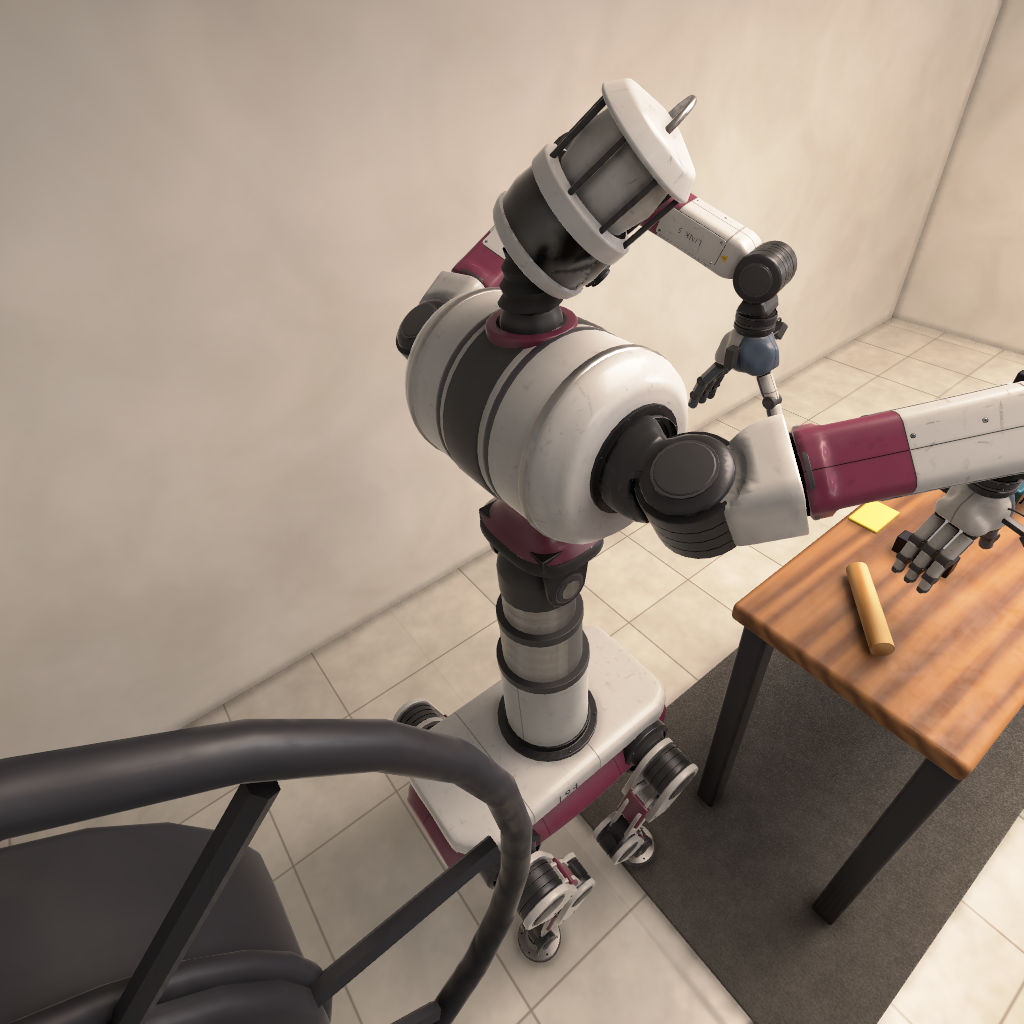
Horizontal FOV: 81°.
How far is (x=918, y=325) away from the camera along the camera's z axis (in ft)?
11.418

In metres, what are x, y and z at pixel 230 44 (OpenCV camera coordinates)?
(-0.530, -0.881, 1.134)

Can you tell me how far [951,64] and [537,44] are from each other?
233.7 centimetres

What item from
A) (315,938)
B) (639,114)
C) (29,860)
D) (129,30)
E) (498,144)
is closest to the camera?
(29,860)

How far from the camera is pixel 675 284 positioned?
224.7 centimetres

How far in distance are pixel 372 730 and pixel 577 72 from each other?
1.835m

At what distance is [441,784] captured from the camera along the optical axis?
110.5cm

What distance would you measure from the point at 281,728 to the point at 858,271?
3614 millimetres

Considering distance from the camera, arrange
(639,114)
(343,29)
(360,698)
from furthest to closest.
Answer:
(360,698)
(343,29)
(639,114)

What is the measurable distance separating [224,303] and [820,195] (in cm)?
243.0

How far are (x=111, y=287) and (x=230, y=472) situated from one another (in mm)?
496

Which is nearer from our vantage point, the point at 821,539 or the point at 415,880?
the point at 821,539

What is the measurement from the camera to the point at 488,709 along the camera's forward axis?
47.77 inches

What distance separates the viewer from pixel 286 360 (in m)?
1.496

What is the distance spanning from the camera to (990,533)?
3.004 feet

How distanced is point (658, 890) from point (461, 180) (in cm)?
181.2

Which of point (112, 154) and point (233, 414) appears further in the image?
point (233, 414)

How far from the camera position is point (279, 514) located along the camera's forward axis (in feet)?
5.583

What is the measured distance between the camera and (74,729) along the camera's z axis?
164.4cm

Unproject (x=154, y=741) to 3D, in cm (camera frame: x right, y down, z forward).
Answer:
(-12.4, 8.0, 20.9)

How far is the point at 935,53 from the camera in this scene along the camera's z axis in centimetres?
252.7

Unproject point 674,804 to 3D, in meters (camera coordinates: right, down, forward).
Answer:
(0.424, 0.762, 1.569)

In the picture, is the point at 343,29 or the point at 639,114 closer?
the point at 639,114
